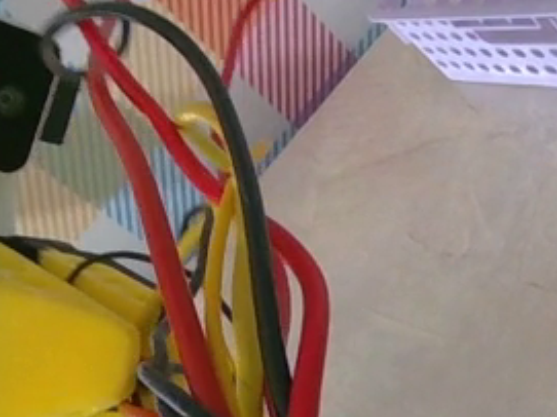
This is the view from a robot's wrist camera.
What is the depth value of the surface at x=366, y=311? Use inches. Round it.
Depth: 20 in.

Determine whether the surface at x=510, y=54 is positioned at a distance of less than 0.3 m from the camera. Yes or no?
no

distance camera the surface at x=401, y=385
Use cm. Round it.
Around 44 cm.

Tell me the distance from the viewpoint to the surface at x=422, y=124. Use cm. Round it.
The camera is 58 cm from the surface at x=422, y=124.

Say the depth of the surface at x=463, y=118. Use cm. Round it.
Looks like 55 cm.

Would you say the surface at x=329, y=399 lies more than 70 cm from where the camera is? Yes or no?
no

